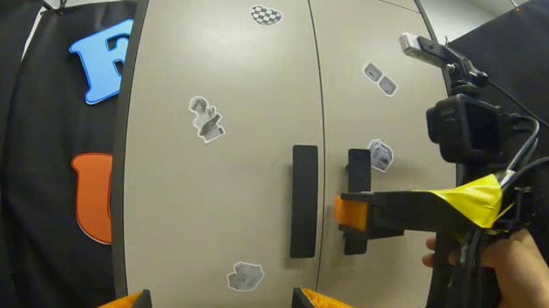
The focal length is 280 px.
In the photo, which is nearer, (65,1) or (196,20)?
(196,20)

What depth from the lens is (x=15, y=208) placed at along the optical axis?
1.819ft

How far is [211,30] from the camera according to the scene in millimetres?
343

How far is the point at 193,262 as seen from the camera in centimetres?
29.8

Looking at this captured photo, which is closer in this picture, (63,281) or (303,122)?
(303,122)

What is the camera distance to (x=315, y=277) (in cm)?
32.7

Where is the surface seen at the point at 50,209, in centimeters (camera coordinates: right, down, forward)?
(-64.2, 17.3, 59.8)

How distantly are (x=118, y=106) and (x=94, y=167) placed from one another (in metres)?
0.494

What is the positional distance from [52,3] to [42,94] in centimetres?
48.4

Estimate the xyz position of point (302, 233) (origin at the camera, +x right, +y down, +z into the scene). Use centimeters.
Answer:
(3.4, 10.1, 30.1)

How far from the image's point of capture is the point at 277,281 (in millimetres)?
317

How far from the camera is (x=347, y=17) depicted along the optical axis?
40.1 centimetres

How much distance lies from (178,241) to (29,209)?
67.0 centimetres

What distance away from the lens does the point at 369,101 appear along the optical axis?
37.9 centimetres

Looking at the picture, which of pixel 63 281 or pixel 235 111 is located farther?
pixel 63 281

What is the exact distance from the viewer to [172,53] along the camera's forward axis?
1.064ft

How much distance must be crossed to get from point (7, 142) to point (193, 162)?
2.539ft

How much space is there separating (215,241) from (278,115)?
19.1 cm

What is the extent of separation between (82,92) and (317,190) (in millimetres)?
776

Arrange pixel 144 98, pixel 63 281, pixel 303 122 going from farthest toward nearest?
pixel 63 281
pixel 303 122
pixel 144 98

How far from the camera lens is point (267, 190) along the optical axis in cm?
32.9

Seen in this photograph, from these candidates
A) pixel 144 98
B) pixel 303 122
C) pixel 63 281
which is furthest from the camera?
pixel 63 281

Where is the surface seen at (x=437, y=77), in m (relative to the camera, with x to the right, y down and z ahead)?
(0.300, -0.160, 0.425)
